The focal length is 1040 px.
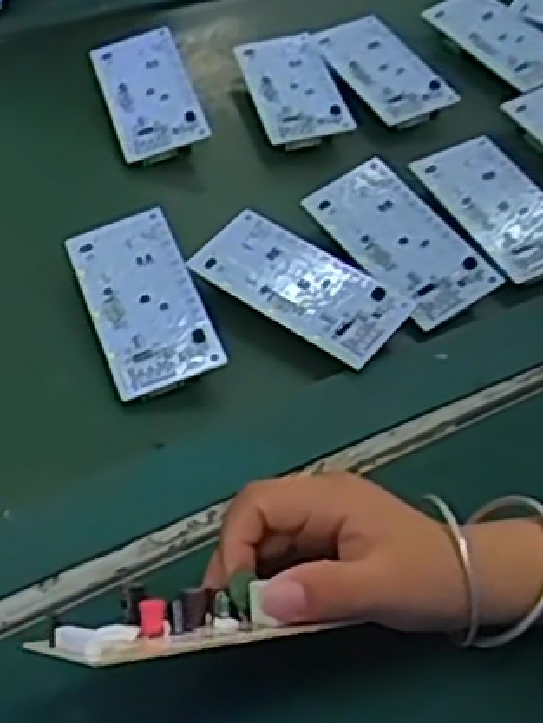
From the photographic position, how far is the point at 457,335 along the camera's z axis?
1.874ft

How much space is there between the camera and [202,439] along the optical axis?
0.498m

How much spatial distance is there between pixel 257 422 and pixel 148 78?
0.949 ft

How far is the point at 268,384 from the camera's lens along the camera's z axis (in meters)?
0.521

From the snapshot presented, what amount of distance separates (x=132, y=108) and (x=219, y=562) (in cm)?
37.5

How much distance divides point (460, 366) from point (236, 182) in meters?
0.205

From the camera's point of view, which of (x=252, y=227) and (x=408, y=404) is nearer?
(x=408, y=404)

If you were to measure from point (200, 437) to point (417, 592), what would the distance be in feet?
0.527

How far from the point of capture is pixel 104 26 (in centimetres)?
77.9

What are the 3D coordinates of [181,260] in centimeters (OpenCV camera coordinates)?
(-4.8, -5.3, 55.2)

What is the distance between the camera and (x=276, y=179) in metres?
0.678

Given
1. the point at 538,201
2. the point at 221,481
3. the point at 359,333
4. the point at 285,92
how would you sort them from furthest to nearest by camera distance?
the point at 285,92 > the point at 538,201 > the point at 359,333 > the point at 221,481

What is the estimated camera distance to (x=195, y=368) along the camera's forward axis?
1.683 ft

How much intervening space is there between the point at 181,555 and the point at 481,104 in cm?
42.8

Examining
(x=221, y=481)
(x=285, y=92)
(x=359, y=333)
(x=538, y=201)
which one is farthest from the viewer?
(x=285, y=92)

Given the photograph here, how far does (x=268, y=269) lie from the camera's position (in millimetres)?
568

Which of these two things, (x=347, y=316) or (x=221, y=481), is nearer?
(x=221, y=481)

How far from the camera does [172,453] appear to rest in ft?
1.628

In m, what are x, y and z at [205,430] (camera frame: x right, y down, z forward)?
(-0.032, 0.034, 0.501)

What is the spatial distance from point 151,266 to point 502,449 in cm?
20.4

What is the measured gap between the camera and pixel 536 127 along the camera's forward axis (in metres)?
0.717

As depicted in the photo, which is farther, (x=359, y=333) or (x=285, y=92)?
(x=285, y=92)

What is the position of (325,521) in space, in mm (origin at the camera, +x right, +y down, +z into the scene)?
(20, 60, 385)
